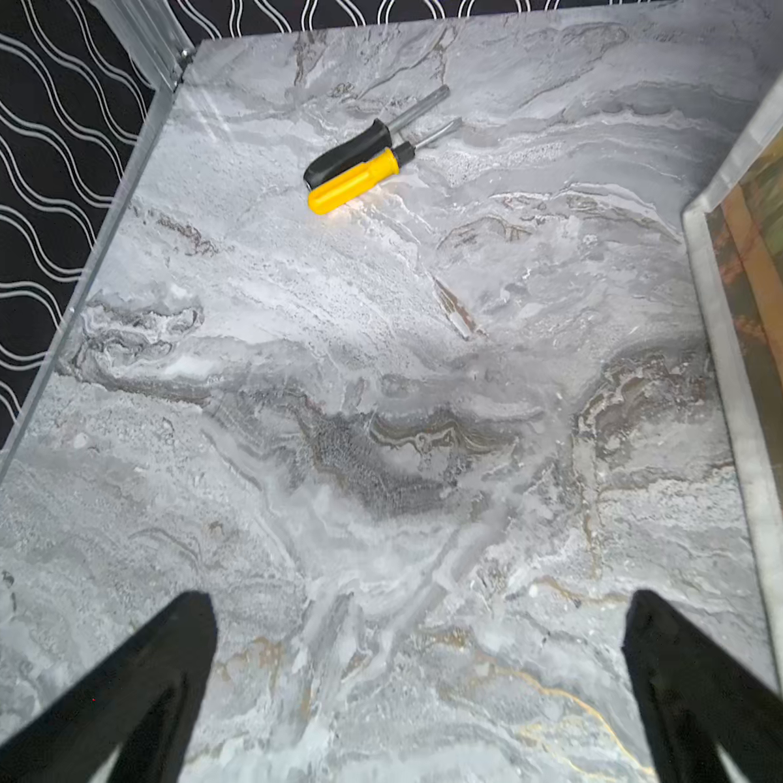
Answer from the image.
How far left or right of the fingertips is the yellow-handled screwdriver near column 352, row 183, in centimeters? Estimate: 5.2 centimeters to the left.
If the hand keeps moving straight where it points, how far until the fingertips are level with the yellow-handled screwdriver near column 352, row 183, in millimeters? Something like 297 millimeters.
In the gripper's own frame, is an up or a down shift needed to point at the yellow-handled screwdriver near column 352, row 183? Move up.
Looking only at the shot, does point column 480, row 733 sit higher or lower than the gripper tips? Point column 480, row 733 is lower in the shot.
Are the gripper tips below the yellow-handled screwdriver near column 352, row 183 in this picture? Yes.
